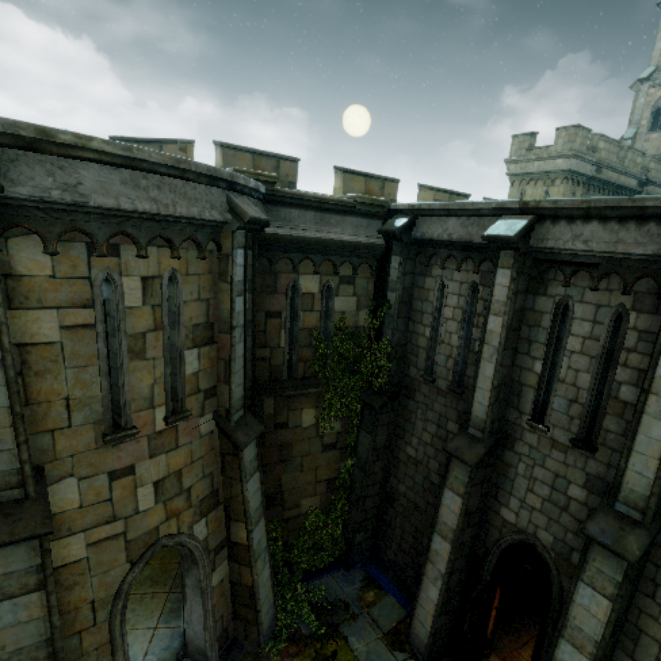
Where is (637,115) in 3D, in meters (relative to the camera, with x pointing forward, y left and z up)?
(39.61, -28.25, 19.55)

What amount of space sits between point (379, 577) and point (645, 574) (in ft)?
24.2

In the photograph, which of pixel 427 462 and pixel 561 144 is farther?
pixel 561 144

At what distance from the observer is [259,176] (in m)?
9.39

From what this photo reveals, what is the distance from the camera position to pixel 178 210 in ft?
22.9

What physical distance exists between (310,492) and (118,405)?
6467mm

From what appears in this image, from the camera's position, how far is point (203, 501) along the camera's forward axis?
8.66m

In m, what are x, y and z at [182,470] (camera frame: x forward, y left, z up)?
(8.08, 2.73, -2.63)

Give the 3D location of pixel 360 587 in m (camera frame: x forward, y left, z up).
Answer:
(11.65, -0.87, -7.32)

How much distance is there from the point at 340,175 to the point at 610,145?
1773 cm

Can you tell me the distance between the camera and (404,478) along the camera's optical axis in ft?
37.8

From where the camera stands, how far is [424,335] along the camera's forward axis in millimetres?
10973

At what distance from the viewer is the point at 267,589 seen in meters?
9.93

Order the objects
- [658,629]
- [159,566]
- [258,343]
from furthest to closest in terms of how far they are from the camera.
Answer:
[159,566] > [258,343] > [658,629]

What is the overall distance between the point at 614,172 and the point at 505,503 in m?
23.3

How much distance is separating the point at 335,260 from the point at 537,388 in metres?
5.66

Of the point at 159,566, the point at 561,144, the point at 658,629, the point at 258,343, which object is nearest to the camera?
the point at 658,629

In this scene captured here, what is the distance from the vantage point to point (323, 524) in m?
12.2

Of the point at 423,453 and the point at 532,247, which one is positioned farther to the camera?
the point at 423,453

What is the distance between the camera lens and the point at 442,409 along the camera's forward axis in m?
10.4

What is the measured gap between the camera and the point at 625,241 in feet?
21.7

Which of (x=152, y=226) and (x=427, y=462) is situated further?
(x=427, y=462)

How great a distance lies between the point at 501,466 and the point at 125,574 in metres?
7.46
